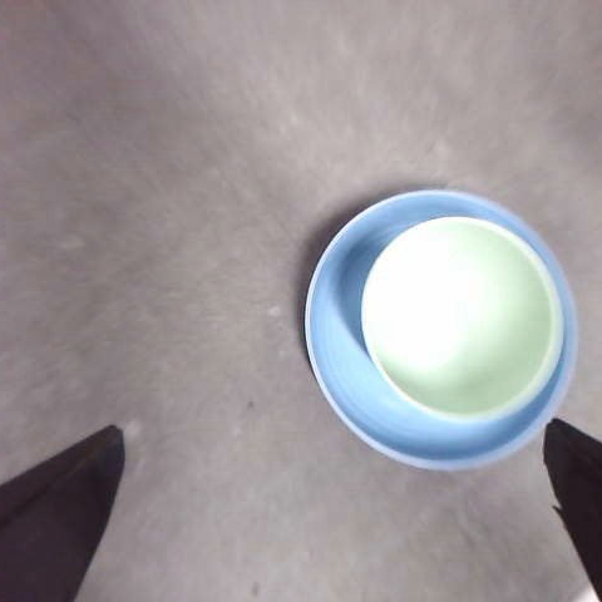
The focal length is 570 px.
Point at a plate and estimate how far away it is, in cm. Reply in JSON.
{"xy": [340, 326], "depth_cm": 41.8}
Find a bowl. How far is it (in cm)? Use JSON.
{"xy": [464, 317], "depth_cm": 43.6}
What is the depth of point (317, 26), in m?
0.457
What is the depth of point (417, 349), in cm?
42.5
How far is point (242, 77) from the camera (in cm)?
44.1
